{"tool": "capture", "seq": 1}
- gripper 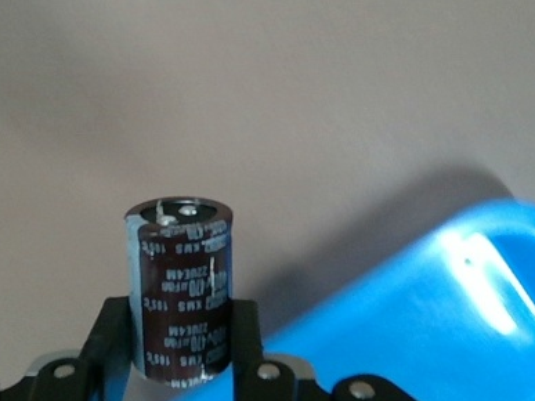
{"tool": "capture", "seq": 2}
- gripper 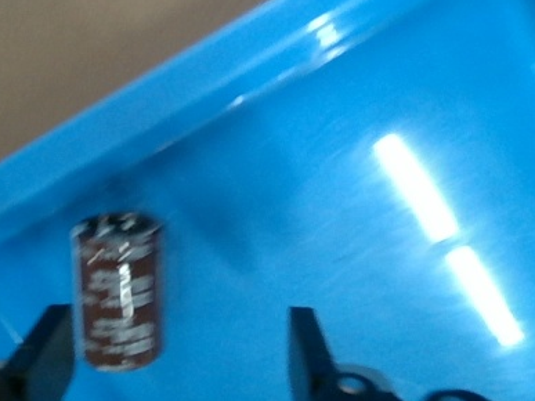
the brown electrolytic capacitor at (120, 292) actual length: 0.05 m
